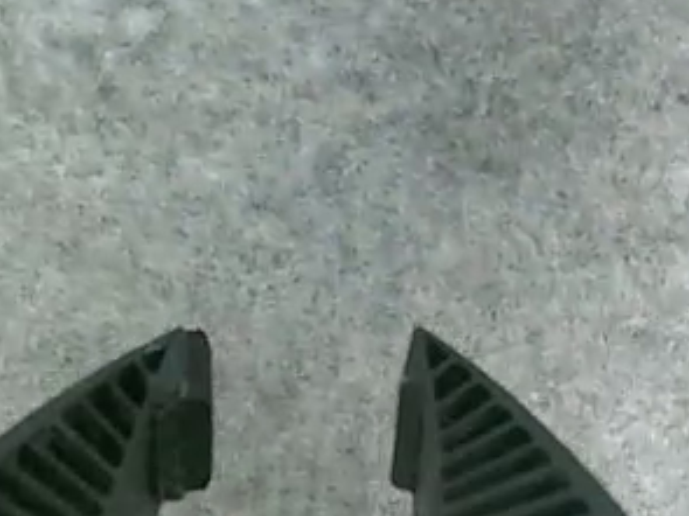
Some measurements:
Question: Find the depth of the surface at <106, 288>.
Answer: About 245 millimetres

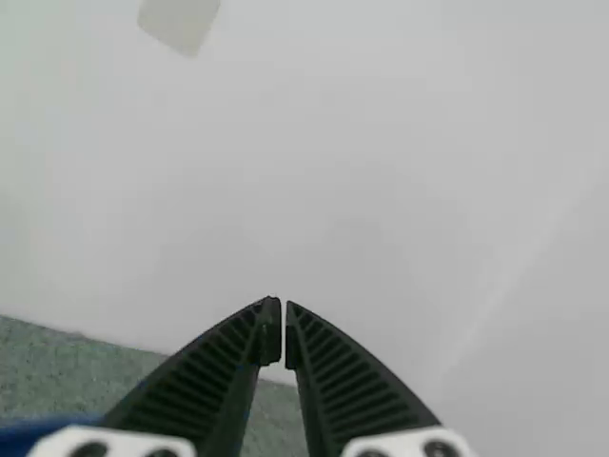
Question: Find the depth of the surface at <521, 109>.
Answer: About 472 millimetres

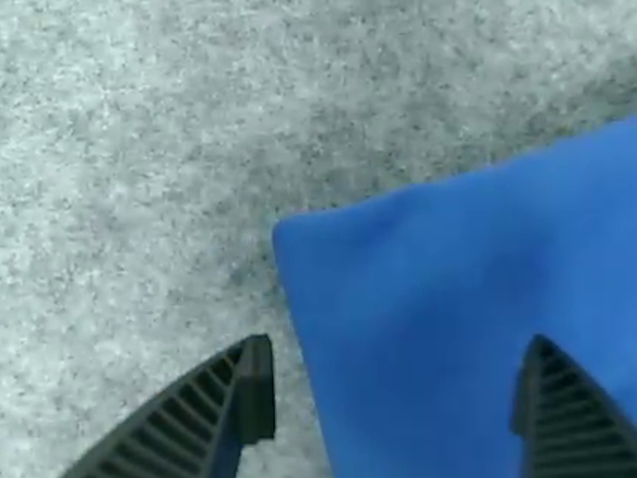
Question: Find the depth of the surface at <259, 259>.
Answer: About 159 millimetres

